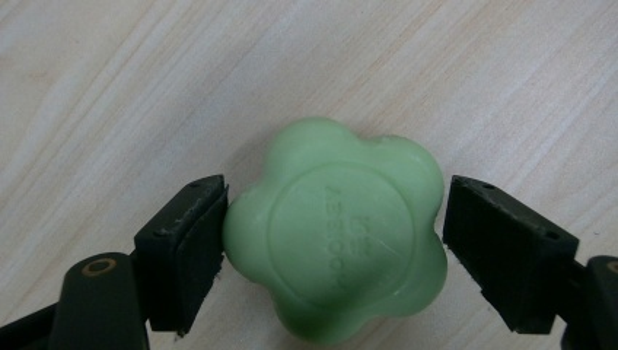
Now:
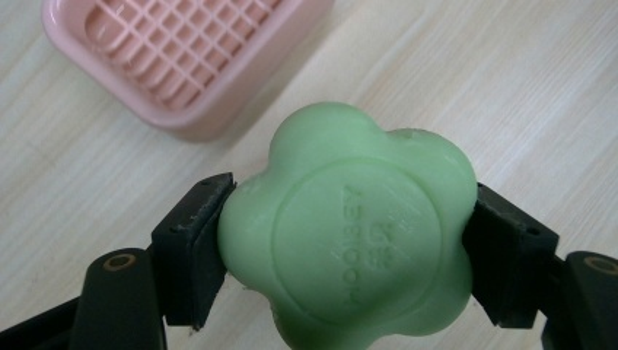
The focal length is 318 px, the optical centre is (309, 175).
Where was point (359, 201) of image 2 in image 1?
moved
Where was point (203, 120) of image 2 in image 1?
out of view
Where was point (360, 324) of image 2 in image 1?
moved
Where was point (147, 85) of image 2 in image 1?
out of view
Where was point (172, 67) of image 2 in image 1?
out of view
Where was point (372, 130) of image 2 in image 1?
moved
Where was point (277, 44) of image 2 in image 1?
out of view
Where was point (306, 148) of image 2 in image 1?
moved
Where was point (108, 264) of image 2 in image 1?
on the gripper
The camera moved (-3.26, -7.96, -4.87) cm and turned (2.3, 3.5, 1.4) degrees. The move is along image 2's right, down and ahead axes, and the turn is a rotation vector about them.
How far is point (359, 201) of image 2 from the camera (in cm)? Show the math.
In image 1: it moved, so can't triangulate
Depth by eye ≈ 7.0 cm
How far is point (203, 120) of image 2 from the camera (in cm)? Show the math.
In image 1: out of view, so can't triangulate
Depth by eye ≈ 13.8 cm
